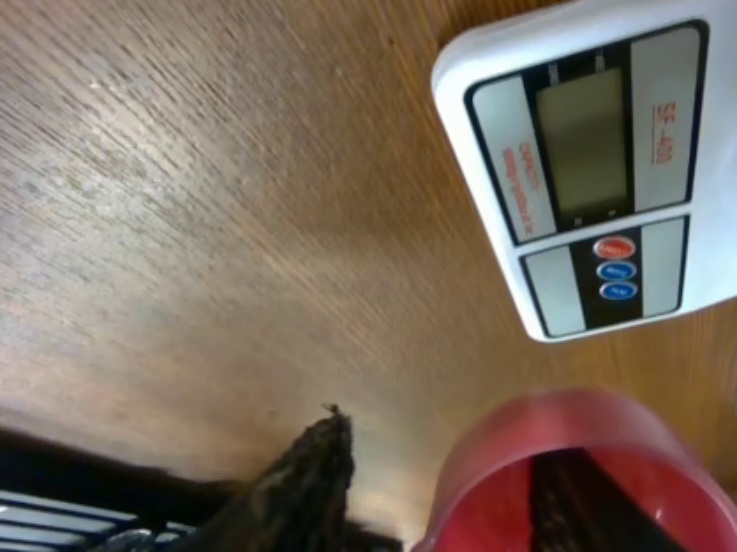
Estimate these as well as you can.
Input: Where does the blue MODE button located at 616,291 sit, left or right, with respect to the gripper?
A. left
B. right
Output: B.
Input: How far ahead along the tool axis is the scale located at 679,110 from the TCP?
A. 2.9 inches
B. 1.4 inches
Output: A.
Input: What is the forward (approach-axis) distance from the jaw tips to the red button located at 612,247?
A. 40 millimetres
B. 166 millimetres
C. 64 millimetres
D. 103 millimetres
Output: D.
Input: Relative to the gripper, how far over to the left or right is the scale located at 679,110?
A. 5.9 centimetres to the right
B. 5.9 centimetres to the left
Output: A.
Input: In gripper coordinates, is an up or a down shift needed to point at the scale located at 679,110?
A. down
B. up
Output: B.
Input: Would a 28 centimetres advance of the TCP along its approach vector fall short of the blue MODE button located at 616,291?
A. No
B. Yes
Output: A.
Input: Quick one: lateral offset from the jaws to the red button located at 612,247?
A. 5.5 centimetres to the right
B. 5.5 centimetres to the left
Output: A.
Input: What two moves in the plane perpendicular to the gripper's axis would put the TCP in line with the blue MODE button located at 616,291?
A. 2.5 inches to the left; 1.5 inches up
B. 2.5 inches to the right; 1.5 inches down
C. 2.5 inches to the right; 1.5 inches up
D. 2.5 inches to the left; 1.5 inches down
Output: B.
